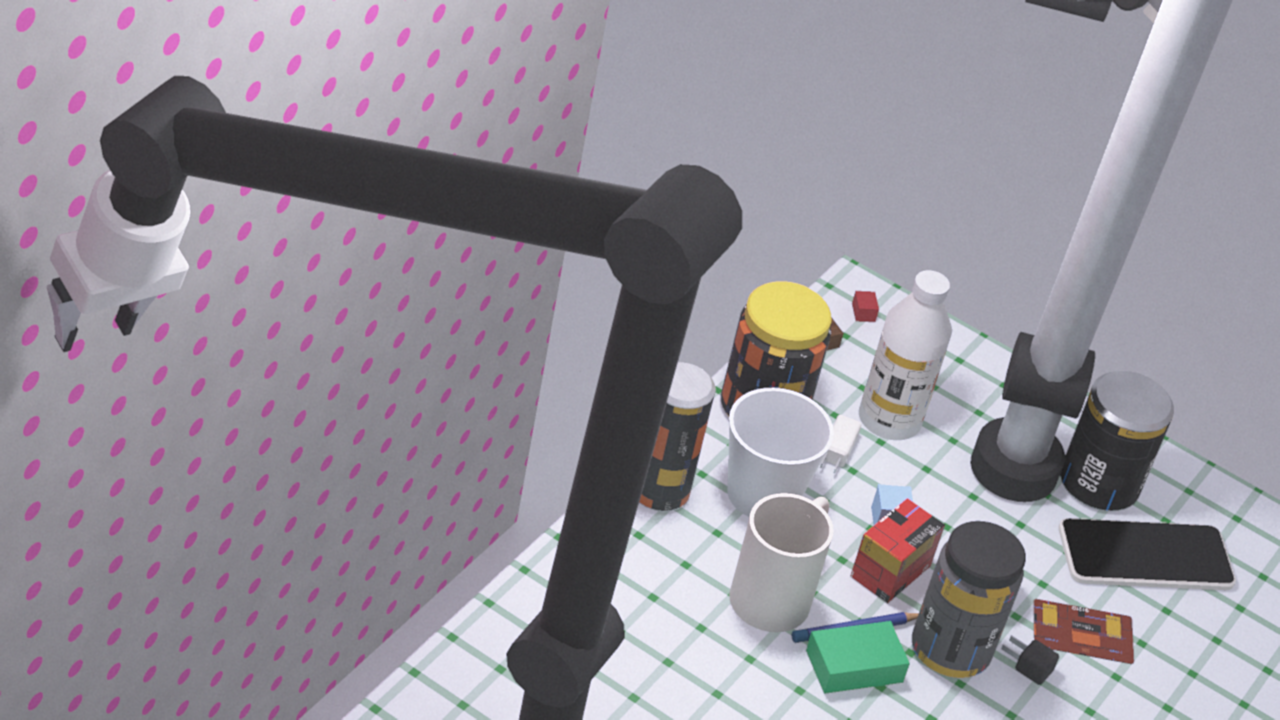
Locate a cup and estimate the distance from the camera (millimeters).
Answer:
(774, 445), 2216 millimeters

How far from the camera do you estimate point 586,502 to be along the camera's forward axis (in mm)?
1679

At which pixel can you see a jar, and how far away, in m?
[969,599], 2.023 m

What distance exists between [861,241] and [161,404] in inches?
59.74

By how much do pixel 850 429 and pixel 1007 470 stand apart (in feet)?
0.47

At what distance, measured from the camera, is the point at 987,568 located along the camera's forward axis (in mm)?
2014

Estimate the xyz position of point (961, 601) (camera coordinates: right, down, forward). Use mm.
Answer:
(256, 192, 2028)

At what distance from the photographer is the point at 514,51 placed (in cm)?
236.7

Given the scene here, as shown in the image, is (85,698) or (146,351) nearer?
(146,351)

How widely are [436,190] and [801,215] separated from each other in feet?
6.34

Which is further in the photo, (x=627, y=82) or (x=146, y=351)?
(x=627, y=82)

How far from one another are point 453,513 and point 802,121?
1.06 metres

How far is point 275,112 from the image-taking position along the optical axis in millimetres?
2057

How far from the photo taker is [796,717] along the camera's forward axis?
2.04m

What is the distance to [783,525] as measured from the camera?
6.913 feet

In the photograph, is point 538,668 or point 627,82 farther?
point 627,82

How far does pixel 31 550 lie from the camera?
6.830 ft

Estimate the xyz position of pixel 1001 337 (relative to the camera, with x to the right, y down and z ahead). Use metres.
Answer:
(0.479, -0.030, 3.372)

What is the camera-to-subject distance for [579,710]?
184.0 cm
